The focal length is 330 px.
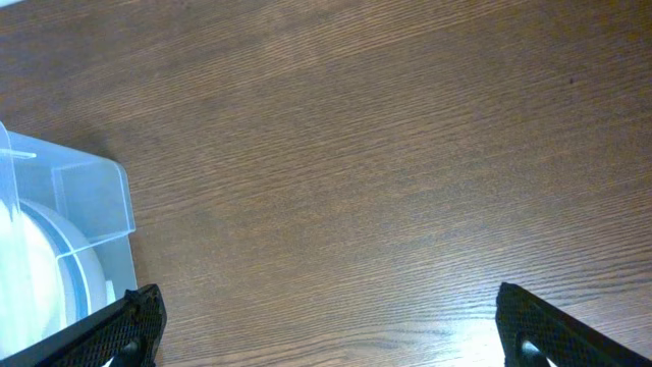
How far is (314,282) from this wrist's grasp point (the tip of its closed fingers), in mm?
222

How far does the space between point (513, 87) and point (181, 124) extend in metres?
0.316

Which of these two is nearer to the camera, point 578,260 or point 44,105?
point 578,260

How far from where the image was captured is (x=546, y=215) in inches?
11.64

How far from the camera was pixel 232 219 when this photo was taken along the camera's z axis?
12.45 inches

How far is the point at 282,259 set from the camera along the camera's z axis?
0.312m

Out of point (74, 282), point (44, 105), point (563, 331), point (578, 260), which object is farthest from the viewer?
point (44, 105)

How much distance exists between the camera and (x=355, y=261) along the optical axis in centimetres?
30.7

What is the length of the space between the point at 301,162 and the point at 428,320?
0.187 meters

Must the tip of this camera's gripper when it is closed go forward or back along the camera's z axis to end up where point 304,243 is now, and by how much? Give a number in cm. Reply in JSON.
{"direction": "forward", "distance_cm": 21.6}

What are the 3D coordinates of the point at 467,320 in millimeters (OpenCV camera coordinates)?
(131, 126, 298)

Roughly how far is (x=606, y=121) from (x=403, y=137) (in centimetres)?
18.1

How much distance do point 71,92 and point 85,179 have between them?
0.091m

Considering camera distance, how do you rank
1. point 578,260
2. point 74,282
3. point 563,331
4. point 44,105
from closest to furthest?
point 563,331
point 74,282
point 578,260
point 44,105

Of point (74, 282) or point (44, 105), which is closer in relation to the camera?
point (74, 282)

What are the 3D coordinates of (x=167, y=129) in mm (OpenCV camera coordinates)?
(-153, -51, 324)

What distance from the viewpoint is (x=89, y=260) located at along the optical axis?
28.8 centimetres

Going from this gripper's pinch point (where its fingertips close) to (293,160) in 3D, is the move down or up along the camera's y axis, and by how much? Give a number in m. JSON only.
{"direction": "up", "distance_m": 0.055}

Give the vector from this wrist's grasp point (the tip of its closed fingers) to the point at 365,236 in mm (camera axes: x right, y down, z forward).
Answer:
(39, 15, 212)

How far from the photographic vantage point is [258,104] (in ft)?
1.043

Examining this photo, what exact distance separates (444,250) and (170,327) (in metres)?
0.271

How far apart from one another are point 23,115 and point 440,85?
417 mm

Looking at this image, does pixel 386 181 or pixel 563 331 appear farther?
pixel 386 181

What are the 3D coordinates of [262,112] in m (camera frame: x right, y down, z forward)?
(-0.058, -0.067, 0.318)

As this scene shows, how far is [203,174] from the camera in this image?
320 millimetres

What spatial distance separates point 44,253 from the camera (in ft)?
0.828

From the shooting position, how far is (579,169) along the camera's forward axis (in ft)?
0.967
